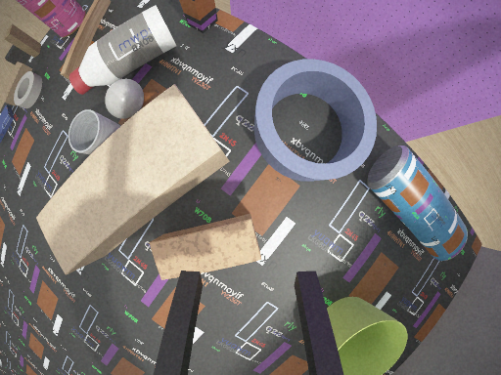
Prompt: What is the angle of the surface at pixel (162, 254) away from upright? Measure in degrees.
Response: 90°

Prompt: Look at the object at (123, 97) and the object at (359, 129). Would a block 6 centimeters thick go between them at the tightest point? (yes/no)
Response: yes

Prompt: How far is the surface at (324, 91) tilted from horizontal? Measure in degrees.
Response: 90°

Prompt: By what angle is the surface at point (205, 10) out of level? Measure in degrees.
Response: 90°

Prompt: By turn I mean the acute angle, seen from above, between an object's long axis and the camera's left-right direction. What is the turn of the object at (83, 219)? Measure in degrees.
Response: 35°

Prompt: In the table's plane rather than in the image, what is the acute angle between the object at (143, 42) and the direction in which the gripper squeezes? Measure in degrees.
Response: 27°

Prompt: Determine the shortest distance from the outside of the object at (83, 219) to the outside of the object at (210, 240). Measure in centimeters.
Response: 2 centimeters

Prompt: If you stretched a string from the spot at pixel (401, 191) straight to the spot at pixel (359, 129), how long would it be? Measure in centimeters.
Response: 6 centimeters

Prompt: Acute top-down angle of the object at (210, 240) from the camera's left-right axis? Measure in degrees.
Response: 14°

